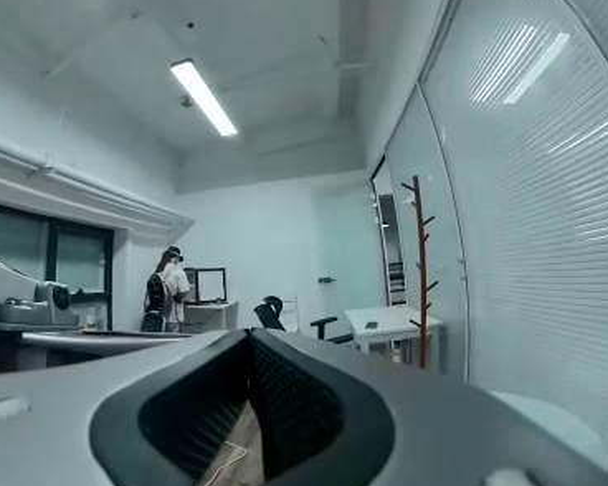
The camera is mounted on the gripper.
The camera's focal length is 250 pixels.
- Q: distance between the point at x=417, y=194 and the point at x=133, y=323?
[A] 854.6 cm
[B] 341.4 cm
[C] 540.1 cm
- [B]
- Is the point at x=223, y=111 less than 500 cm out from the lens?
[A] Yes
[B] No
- [A]
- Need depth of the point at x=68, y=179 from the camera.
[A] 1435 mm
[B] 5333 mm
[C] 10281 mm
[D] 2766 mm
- [A]
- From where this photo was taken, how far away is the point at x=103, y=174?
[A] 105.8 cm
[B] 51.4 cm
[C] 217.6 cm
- [C]
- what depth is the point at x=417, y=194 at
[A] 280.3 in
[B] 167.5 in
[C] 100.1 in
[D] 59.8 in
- [D]
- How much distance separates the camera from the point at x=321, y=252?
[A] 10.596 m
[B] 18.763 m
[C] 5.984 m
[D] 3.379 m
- [D]
